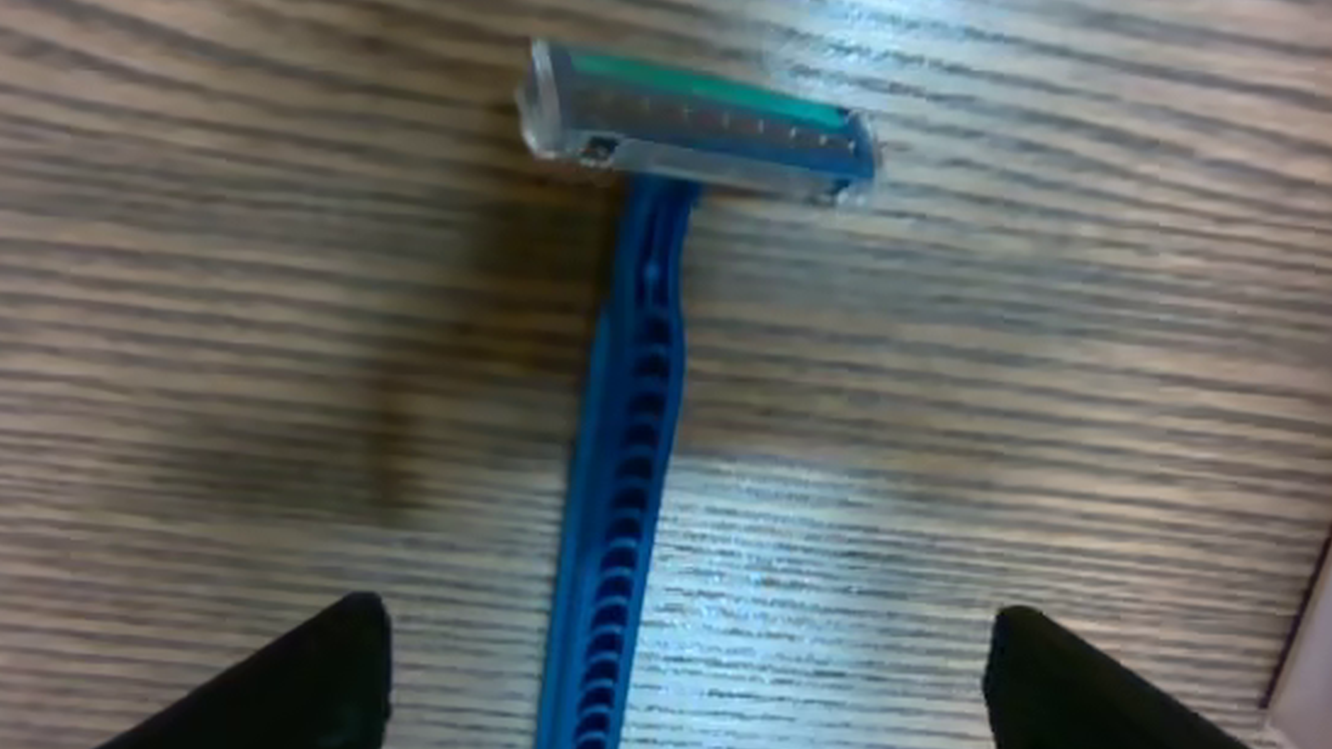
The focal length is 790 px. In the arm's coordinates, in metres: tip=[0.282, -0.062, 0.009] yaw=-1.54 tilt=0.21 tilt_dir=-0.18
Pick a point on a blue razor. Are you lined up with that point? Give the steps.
Blue razor: pixel (625, 475)
Where the gripper would land: (683, 555)
Offset right in the picture ~ -0.008 m
Offset up in the picture ~ 0.014 m
Picture right, in the arm's axes = (cos(yaw), sin(yaw)) = (cos(-1.54), sin(-1.54)) = (0.031, -1.000)
Picture up, in the arm's axes = (-sin(yaw), cos(yaw)) = (1.000, 0.031)
Move = offset right * picture right + offset up * picture up = -0.008 * (0.031, -1.000) + 0.014 * (1.000, 0.031) = (0.014, 0.008) m
Target = tip + move = (0.282, -0.062) + (0.014, 0.008) = (0.296, -0.054) m
Distance to move = sqrt(0.014**2 + 0.008**2) = 0.016 m
Lined up (within 0.02 m)? 0.016 < 0.02, so yes
